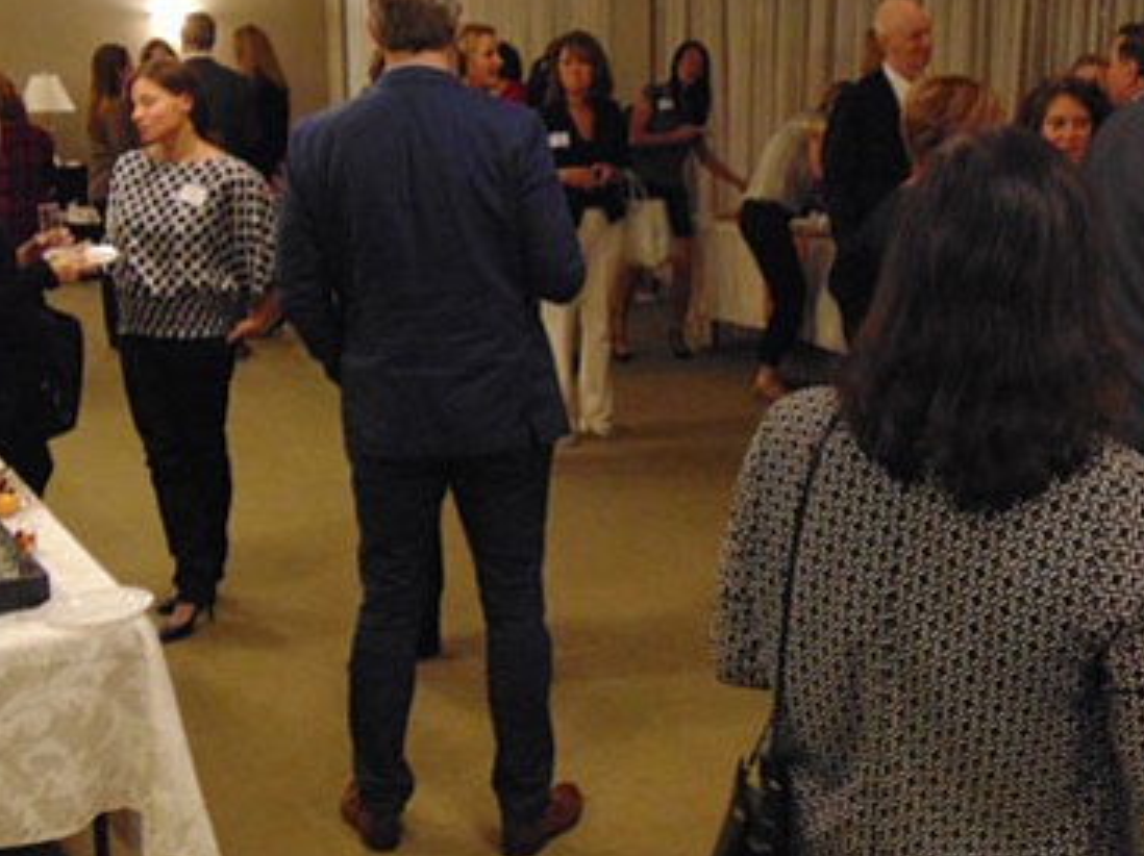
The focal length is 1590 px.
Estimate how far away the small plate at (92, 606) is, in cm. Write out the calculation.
Edge pixels: (43, 610), (154, 598)
Physical size ≈ 17.3 cm
Size in the image = √((154 - 43)² + (610 - 598)²) = 112 px
Distance from the camera = focal length × physical size / size in the image = 1590 × 17.3 / 112 = 245.6 cm
